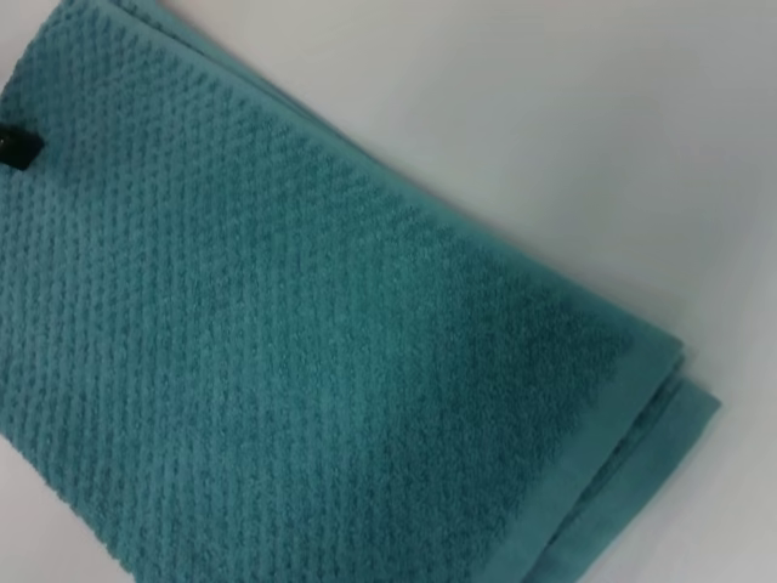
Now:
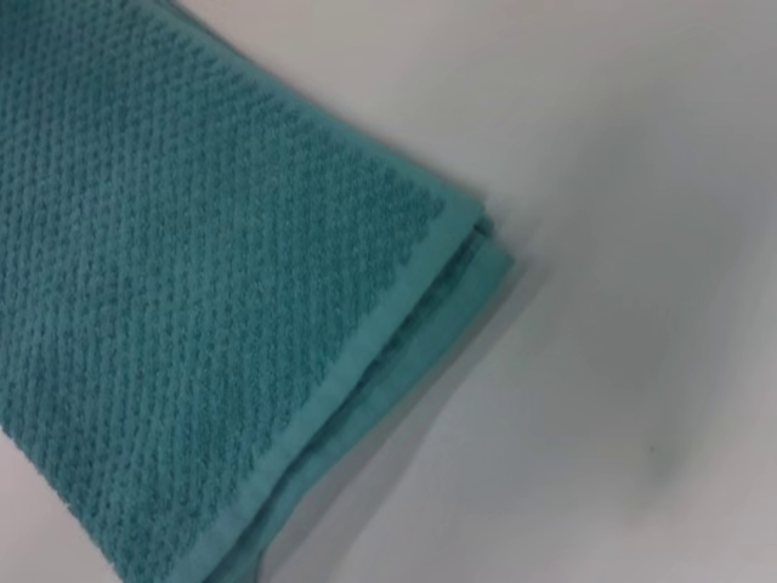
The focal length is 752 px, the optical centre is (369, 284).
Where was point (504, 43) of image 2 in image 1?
[539, 74]
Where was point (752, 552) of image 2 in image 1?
out of view
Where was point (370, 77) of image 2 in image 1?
[404, 105]
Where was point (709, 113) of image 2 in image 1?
[745, 150]
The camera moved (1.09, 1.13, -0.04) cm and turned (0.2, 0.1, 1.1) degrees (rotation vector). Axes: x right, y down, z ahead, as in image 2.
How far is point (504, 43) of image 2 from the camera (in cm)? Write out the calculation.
Match in image 1: (539, 74)
Lens distortion: small
Without the rotation = (539, 74) rotated by (-0.2, -0.1, -1.1) degrees = (533, 74)
Parallax in y = 74 - 43 = 31 px
Pixels from centre = 74 - 284 = -210 px
Depth = (focal length * move down - pixels from centre * move ahead) / parallax = (752 * 1.13 - (-210) * (-0.04)) / 31 = (849.76 - 8.4) / 31 = 841.36 / 31 = 27.1 cm
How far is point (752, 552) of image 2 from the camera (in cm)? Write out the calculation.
Match in image 1: out of view, so can't triangulate
Depth by eye: about 26.1 cm
